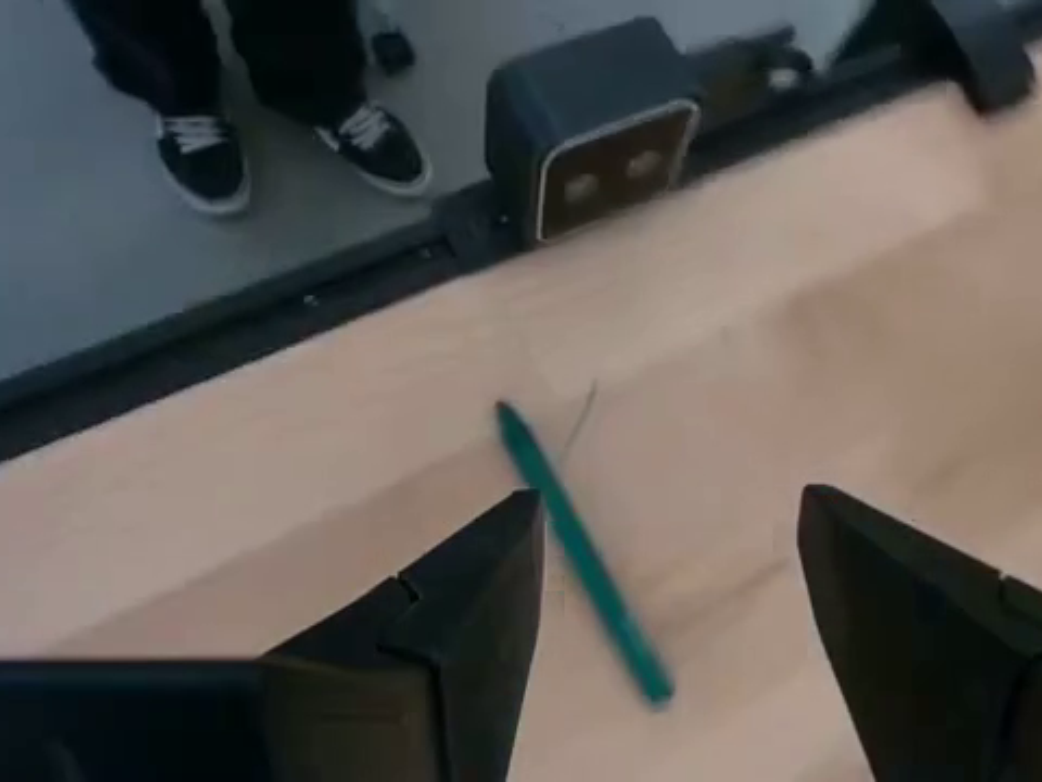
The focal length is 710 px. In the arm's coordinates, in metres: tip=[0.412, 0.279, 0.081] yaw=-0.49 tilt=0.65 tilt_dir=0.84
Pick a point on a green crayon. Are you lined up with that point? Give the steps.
Green crayon: pixel (582, 557)
Spot straight below the gripper: (590, 542)
Gap right in the image ≈ -0.003 m
Gap up in the image ≈ -0.004 m
Image right, in the arm's axes = (cos(yaw), sin(yaw)) = (cos(-0.49), sin(-0.49)) = (0.882, -0.471)
Image up, in the arm's axes = (-sin(yaw), cos(yaw)) = (0.471, 0.882)
Move = gap right × image right + gap up × image up = -0.003 × (0.882, -0.471) + (-0.004) × (0.471, 0.882) = (-0.005, -0.002) m
New position = tip + move = (0.412, 0.279) + (-0.005, -0.002) = (0.407, 0.277) m
Distance to move = √((-0.005)² + (-0.002)²) = 0.005 m
Lined up (within 0.02 m)? 0.005 < 0.02, so yes
